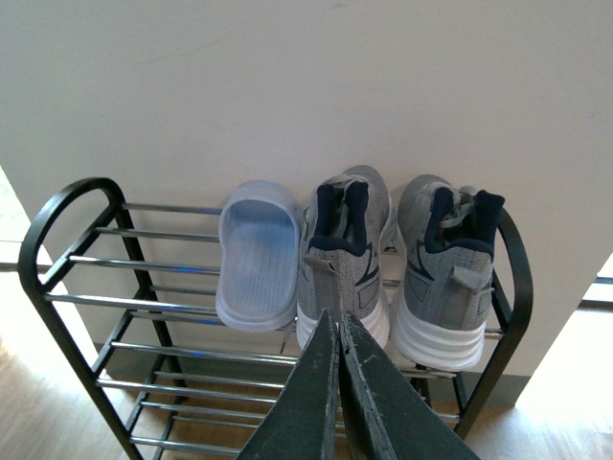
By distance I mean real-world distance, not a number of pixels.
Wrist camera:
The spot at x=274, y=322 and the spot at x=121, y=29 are 34 centimetres apart.
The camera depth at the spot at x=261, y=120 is 45 centimetres.
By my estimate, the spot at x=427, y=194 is 38 centimetres from the camera.
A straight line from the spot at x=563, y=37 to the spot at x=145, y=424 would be 94 centimetres long.
